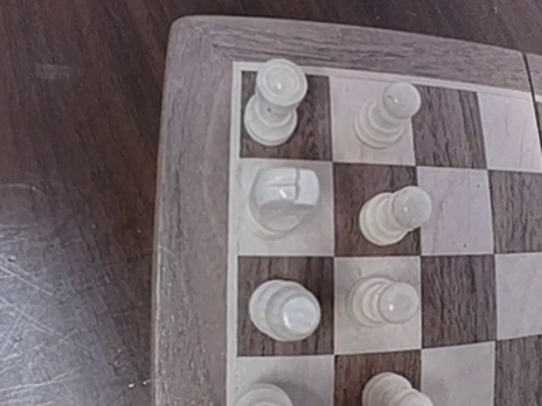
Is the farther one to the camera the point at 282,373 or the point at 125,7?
the point at 125,7

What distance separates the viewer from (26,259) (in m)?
0.152

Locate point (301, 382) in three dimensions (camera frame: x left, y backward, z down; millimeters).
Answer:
(-9, -134, 55)

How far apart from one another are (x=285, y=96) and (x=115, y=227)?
0.081 meters

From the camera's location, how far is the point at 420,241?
0.485ft

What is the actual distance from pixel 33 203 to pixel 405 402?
0.142 meters

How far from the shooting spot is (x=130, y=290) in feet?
0.512

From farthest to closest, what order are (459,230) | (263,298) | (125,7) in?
1. (125,7)
2. (459,230)
3. (263,298)

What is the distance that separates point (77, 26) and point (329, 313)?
14.9 centimetres

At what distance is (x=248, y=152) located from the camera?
146 mm

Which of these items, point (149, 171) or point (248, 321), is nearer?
point (248, 321)

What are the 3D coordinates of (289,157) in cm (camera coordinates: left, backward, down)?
(-0.6, -14.7, -1.4)

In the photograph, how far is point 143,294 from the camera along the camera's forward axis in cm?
15.6

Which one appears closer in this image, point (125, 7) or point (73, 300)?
point (73, 300)

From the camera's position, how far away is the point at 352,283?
5.59 inches

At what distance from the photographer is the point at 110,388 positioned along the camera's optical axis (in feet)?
0.486

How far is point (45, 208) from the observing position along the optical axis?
0.515 feet

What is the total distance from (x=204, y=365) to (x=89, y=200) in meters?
0.073

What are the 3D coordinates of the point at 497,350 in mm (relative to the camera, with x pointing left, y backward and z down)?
(-79, -144, 52)

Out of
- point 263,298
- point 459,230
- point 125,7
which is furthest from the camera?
point 125,7

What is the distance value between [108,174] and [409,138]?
0.354 feet

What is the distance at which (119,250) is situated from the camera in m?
0.158

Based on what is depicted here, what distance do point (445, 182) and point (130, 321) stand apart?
12.0 centimetres
